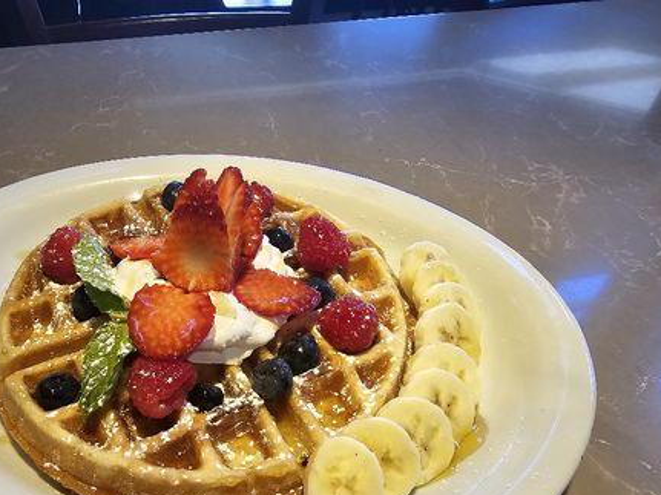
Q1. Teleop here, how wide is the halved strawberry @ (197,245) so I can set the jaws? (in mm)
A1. About 28 millimeters across.

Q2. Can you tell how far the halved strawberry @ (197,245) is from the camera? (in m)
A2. The camera is 0.410 meters from the halved strawberry @ (197,245).

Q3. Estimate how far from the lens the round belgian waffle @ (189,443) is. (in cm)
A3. Its depth is about 39.1 centimeters.

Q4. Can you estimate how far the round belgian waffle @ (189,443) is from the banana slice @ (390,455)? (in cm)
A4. Approximately 7.8 centimeters.

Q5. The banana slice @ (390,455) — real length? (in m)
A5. Looks like 0.032 meters.

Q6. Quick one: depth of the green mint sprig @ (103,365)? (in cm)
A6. Approximately 39.0 centimeters.

